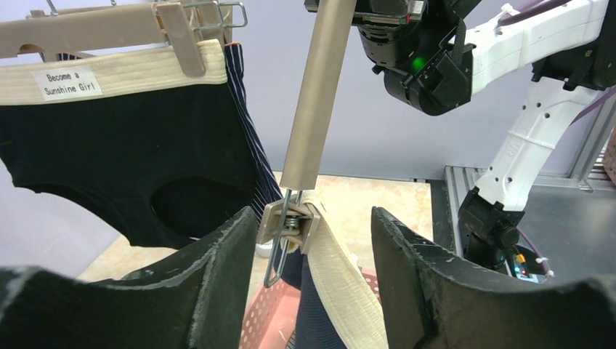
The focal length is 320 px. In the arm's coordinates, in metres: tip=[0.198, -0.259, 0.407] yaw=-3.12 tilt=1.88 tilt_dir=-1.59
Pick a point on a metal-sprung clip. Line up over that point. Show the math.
Metal-sprung clip: at (293, 217)
Where the gripper would land: (332, 330)
Gap right in the image ≈ -0.010 m
Gap up in the image ≈ 0.005 m
Image right, in the arm's axes = (cos(yaw), sin(yaw)) = (cos(-3.12), sin(-3.12)) = (-1.000, -0.022)
Image up, in the arm's axes = (-sin(yaw), cos(yaw)) = (0.022, -1.000)
Move = gap right × image right + gap up × image up = -0.010 × (-1.000, -0.022) + 0.005 × (0.022, -1.000) = (0.010, -0.005) m
Target = tip + move = (0.198, -0.259) + (0.010, -0.005) = (0.208, -0.264) m
Distance to move = √(0.010² + (-0.005)²) = 0.011 m
Lined up before the move (within 0.02 m)? 0.011 < 0.02, so yes
